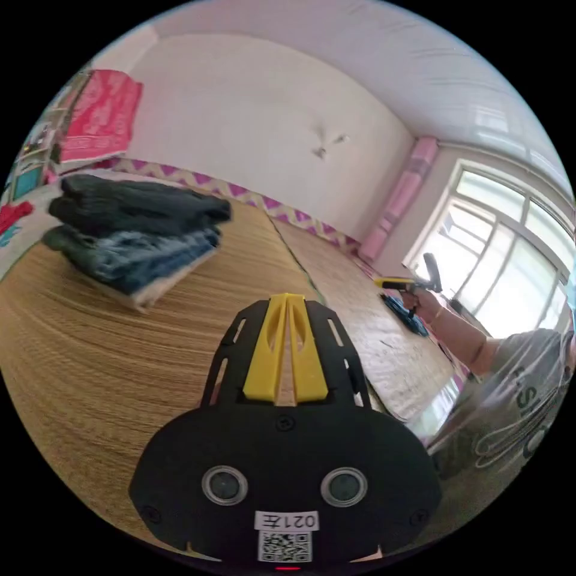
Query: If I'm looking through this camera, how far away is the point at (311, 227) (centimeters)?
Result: 249.5
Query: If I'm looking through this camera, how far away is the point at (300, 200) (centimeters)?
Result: 223.5
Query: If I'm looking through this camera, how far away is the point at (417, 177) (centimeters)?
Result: 186.5
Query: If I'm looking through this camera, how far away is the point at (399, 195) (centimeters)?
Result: 211.8
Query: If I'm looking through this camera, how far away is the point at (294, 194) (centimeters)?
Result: 217.1
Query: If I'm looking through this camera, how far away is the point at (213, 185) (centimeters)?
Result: 183.5
